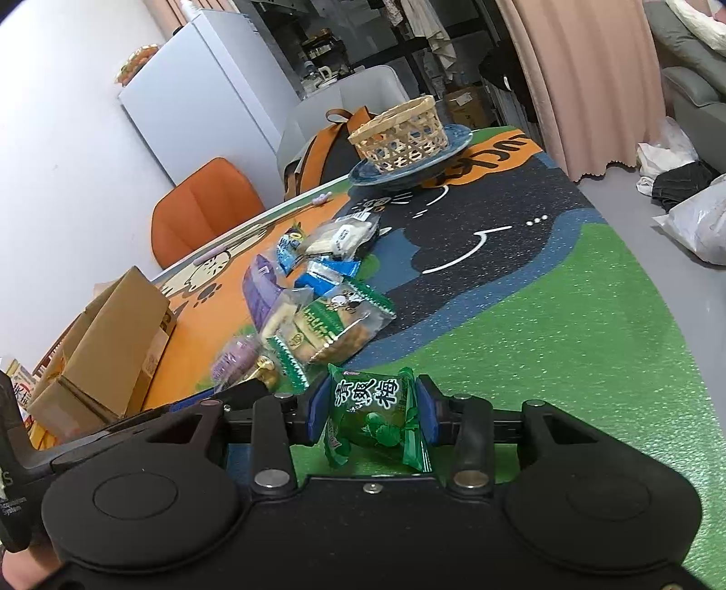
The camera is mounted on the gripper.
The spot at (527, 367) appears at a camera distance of 15 centimetres.
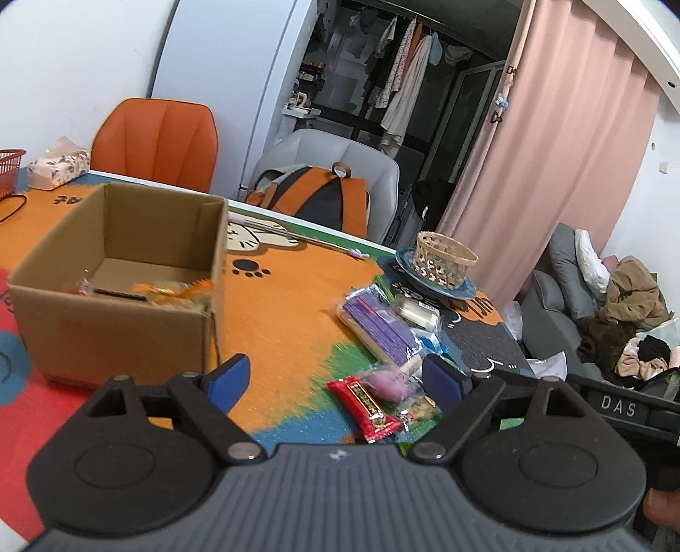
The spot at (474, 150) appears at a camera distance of 148 centimetres.
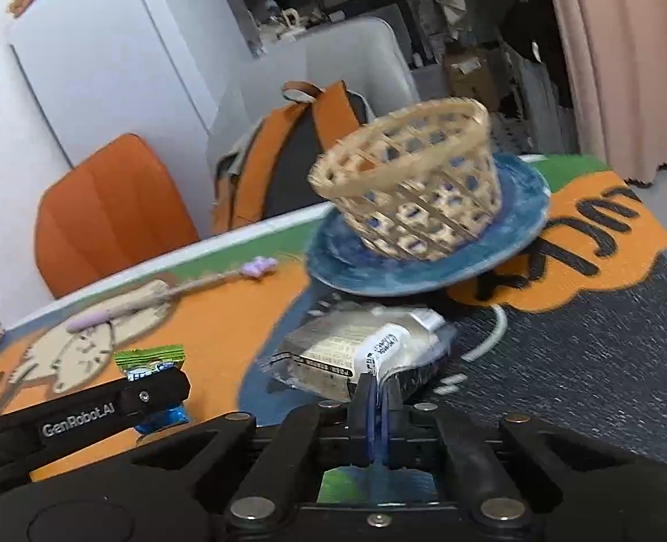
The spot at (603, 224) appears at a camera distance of 22 centimetres.
